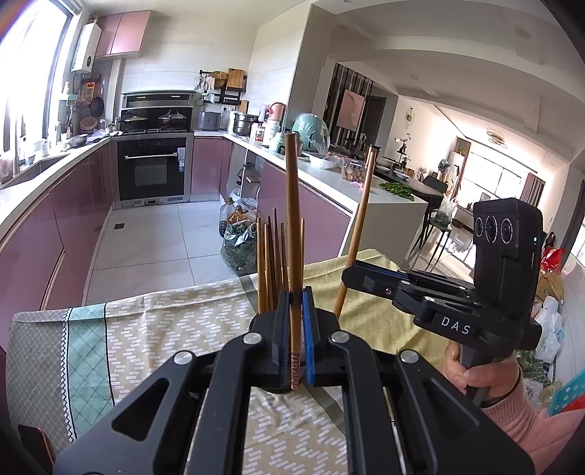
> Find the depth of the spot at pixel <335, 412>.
24 cm.
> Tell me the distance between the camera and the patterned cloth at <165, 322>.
30 cm.
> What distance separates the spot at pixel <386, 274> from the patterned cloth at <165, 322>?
33 cm.
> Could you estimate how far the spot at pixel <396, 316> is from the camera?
43 cm.
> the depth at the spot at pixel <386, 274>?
16 cm.
